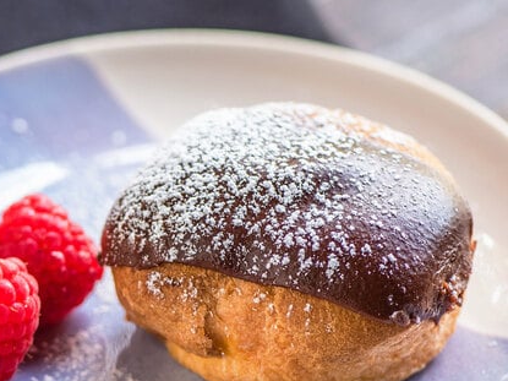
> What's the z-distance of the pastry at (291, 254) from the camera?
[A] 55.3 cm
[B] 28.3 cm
B
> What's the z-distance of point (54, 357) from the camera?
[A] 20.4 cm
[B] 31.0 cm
B
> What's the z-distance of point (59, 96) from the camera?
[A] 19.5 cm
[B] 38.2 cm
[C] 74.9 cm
B
